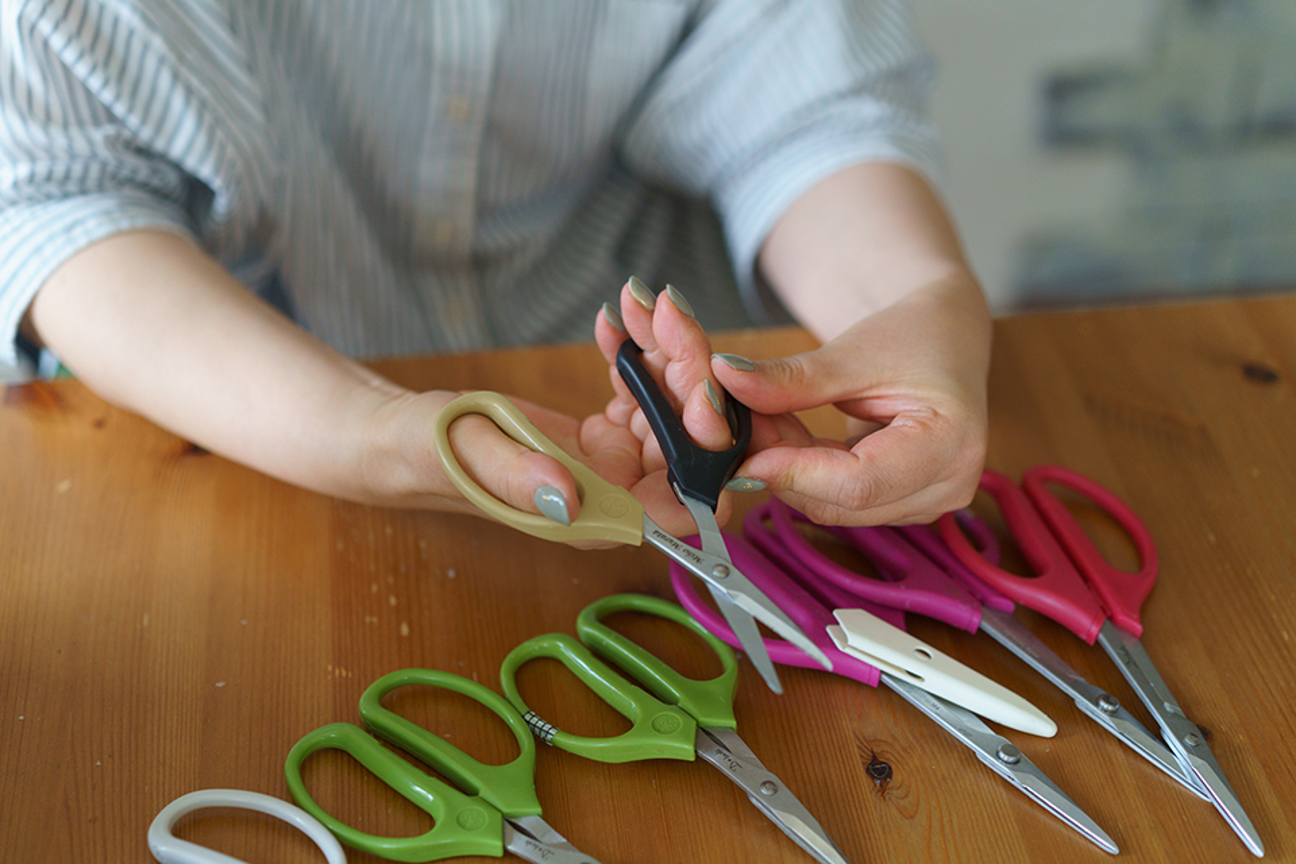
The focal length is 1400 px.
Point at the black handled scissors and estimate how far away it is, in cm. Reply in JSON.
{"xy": [701, 490], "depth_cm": 41.8}
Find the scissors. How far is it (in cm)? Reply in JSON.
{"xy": [955, 606], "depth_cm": 44.3}
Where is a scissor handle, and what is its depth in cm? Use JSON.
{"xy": [888, 559], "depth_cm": 46.6}
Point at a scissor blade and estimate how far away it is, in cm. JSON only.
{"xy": [1003, 759], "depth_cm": 40.8}
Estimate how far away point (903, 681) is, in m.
0.43
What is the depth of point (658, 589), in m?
0.47
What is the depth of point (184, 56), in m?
0.52
